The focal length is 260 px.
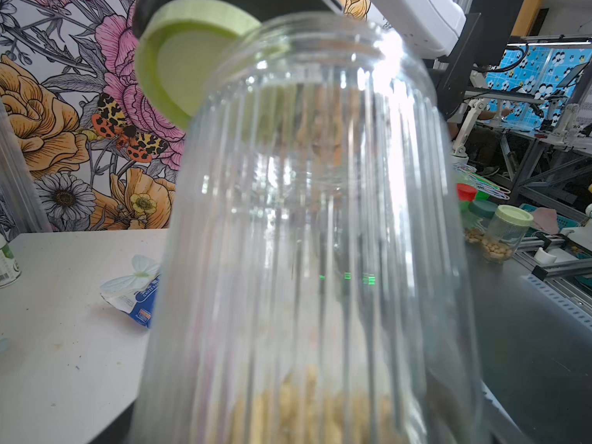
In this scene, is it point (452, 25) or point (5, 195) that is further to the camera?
point (5, 195)

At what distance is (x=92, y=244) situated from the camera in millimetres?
635

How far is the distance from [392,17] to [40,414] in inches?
24.55

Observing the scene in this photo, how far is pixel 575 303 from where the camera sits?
22.22 inches

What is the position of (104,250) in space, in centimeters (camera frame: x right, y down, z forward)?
(-42.6, 6.0, 61.8)

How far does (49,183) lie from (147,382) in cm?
82.8

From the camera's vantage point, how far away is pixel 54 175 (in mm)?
652

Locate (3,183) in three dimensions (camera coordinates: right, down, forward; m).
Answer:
(-0.635, -0.080, 0.614)

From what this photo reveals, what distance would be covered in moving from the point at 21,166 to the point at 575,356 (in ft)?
3.90

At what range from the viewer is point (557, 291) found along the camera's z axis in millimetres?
594

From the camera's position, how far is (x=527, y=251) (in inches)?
28.33

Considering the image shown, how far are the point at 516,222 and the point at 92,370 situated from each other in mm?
859

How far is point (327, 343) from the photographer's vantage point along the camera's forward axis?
44mm

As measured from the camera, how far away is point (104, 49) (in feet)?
1.82

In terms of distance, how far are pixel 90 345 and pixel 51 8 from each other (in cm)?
57.8

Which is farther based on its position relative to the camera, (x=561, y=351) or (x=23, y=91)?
(x=23, y=91)

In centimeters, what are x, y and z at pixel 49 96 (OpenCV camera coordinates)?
(-51.2, -24.7, 57.8)

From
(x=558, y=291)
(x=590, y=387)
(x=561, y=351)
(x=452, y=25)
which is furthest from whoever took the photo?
(x=558, y=291)

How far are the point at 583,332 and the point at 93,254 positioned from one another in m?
1.04

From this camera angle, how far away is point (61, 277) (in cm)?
54.5

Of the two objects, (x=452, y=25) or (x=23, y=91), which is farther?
(x=23, y=91)

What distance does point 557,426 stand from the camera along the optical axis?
35.7 cm

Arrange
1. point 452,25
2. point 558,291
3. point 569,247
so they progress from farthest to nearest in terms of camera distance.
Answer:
1. point 569,247
2. point 558,291
3. point 452,25
